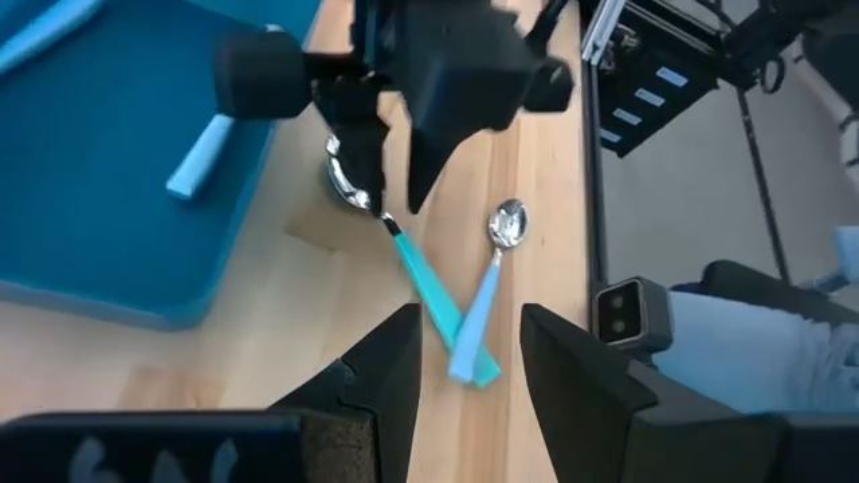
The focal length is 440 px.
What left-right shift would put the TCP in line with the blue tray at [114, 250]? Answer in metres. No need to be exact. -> Left 0.18 m.
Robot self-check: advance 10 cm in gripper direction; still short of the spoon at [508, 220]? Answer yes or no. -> Yes.
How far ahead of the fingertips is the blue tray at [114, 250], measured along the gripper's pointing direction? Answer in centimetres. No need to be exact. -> 12 cm.
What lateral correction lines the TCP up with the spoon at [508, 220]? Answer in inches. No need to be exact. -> Right 2 in.
